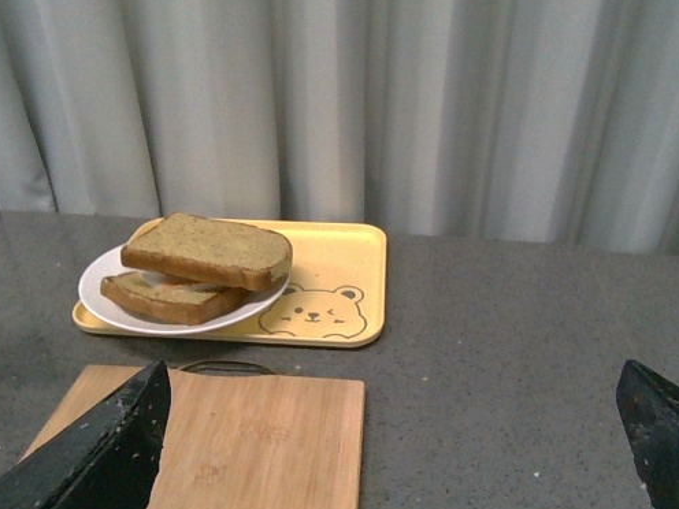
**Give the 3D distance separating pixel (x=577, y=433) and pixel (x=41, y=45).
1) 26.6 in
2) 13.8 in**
1)

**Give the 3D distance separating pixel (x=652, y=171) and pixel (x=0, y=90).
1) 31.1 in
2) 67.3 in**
1)

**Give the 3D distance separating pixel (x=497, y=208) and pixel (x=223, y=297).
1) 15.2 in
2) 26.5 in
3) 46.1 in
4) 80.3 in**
1)

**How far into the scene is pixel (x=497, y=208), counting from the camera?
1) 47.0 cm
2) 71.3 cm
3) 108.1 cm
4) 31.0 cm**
2)

